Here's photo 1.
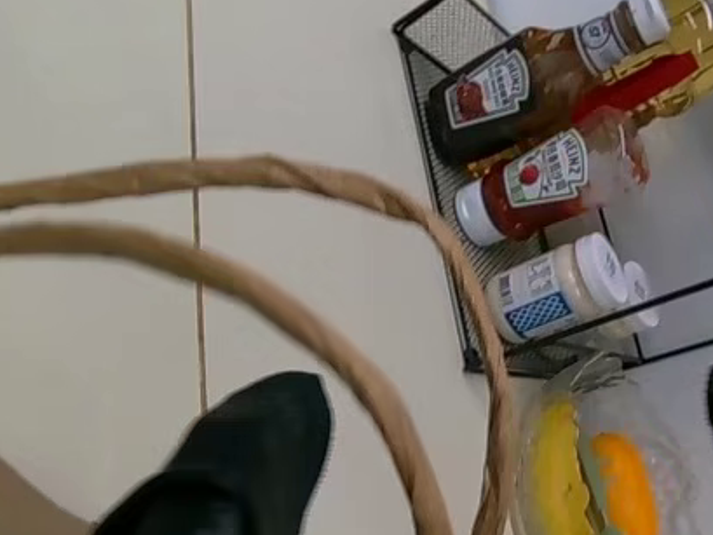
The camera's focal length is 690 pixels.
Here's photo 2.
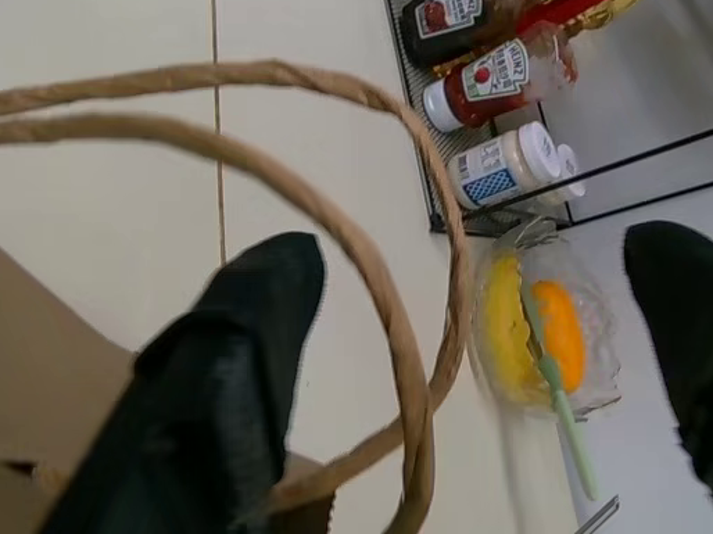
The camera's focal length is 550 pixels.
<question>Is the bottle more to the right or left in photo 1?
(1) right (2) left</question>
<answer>1</answer>
